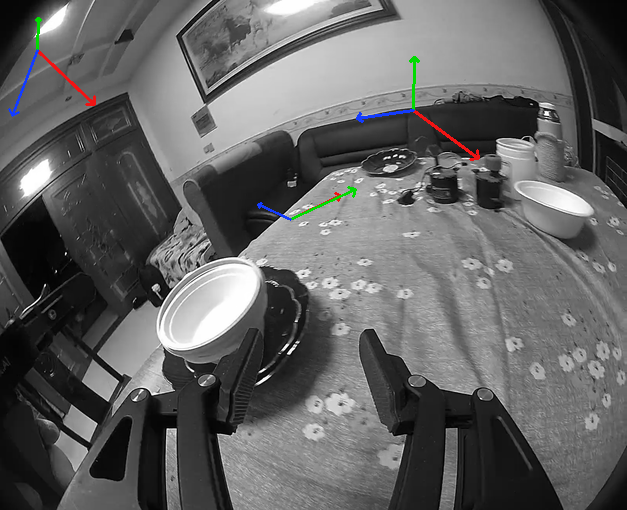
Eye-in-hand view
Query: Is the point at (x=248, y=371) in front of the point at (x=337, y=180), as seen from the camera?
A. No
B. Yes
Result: B. Yes
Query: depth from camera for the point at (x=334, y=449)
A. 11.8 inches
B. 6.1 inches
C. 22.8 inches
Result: B. 6.1 inches
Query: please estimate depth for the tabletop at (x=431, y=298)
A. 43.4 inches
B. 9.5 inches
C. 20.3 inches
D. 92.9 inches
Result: B. 9.5 inches
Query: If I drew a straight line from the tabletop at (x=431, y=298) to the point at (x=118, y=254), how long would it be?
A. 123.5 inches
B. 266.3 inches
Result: A. 123.5 inches
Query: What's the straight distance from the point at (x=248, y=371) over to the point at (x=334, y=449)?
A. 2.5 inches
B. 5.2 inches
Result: B. 5.2 inches
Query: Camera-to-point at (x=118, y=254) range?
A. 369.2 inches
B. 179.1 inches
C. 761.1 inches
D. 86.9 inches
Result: D. 86.9 inches
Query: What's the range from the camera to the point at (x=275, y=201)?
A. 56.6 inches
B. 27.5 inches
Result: A. 56.6 inches
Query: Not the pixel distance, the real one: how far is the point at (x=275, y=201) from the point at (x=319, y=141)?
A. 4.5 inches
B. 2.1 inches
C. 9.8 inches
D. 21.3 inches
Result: D. 21.3 inches
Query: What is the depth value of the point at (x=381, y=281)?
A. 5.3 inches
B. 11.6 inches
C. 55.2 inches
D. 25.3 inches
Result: B. 11.6 inches
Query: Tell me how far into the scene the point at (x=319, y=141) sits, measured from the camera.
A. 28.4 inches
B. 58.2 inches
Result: B. 58.2 inches
